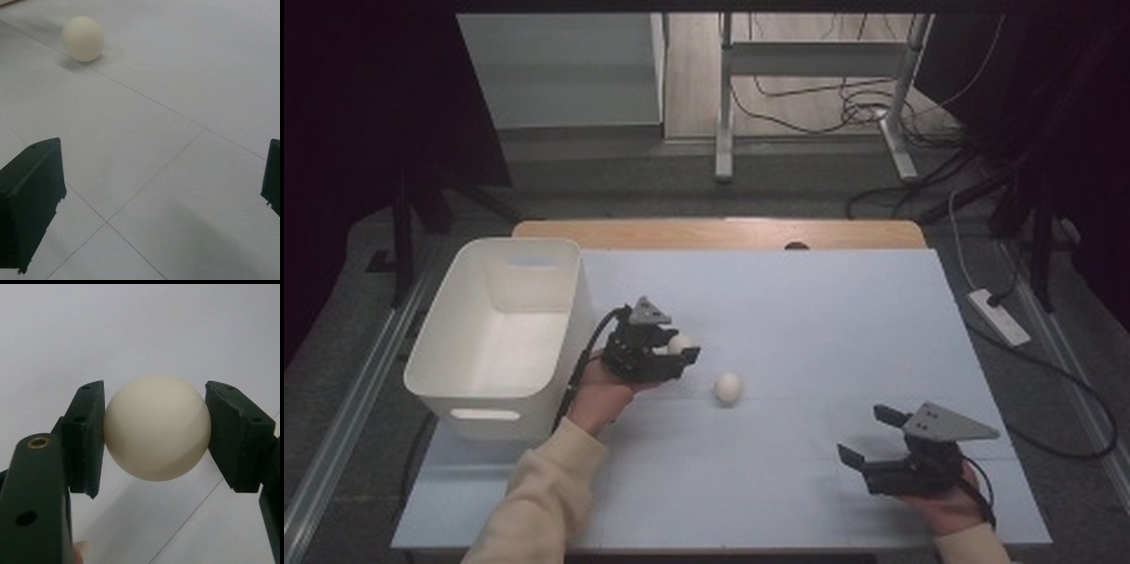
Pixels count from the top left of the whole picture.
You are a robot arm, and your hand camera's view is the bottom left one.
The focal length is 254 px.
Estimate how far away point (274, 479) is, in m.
0.08
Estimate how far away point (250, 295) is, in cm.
27.3
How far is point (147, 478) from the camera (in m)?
0.10
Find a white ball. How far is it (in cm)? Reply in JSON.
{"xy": [156, 426], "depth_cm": 9.3}
